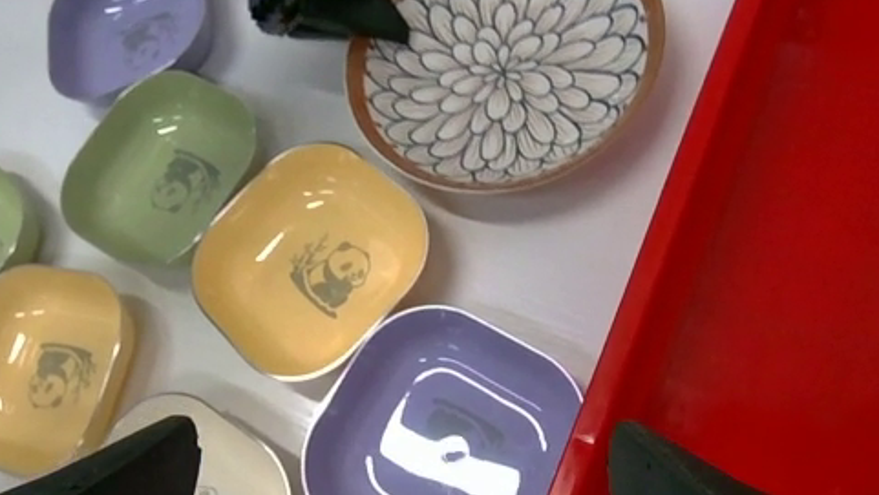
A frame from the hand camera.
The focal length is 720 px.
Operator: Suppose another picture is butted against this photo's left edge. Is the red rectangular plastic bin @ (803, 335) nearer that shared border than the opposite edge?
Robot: No
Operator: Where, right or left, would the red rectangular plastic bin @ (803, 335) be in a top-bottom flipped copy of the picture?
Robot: Right
